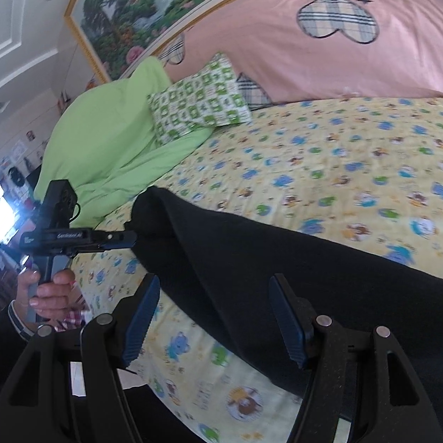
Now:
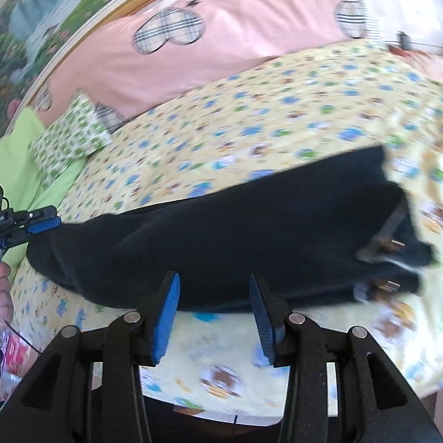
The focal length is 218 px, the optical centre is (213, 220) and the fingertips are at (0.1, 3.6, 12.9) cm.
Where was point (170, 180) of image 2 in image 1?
[350, 215]
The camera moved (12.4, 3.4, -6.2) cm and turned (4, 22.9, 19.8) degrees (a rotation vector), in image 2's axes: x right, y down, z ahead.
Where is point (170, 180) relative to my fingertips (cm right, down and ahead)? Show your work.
Same point in image 1: (350, 215)
Lens distortion: too large to triangulate
Estimated depth ≈ 33.2 cm
Right of the camera ≈ -6.6 cm
Down from the camera ≈ -6.3 cm
From the fingertips = (right, down, depth) − fingertips = (-6.6, -6.3, 33.2) − (0.1, 3.6, 12.9) = (-6.7, -9.9, 20.3) cm
Would closing now pinch that exact spot? no
